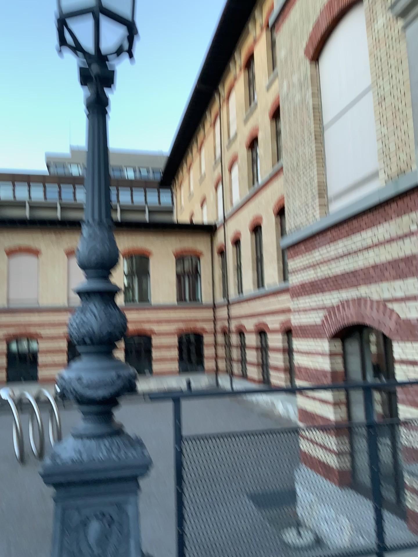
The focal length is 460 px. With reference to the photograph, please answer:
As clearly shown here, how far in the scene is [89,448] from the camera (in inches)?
81.7

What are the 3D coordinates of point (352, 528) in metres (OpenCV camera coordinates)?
(0.76, 1.35, 2.43)

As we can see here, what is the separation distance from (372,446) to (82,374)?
5.27 ft

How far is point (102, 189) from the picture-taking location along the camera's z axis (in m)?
2.37

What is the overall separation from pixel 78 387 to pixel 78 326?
0.28 meters

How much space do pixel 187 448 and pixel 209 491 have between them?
24 centimetres

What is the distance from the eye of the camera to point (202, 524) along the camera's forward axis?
2252mm

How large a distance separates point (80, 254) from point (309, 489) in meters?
1.72

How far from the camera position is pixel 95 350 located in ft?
7.18

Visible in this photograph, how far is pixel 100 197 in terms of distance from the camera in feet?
7.75

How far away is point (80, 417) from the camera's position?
216cm

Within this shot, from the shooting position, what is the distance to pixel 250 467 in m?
2.38

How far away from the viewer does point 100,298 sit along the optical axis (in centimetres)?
227

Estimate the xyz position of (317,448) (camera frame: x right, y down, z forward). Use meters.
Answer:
(0.60, 0.96, 2.51)

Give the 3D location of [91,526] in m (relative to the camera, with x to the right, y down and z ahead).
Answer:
(-0.51, 1.10, 2.00)

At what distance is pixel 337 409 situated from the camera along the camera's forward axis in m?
2.55
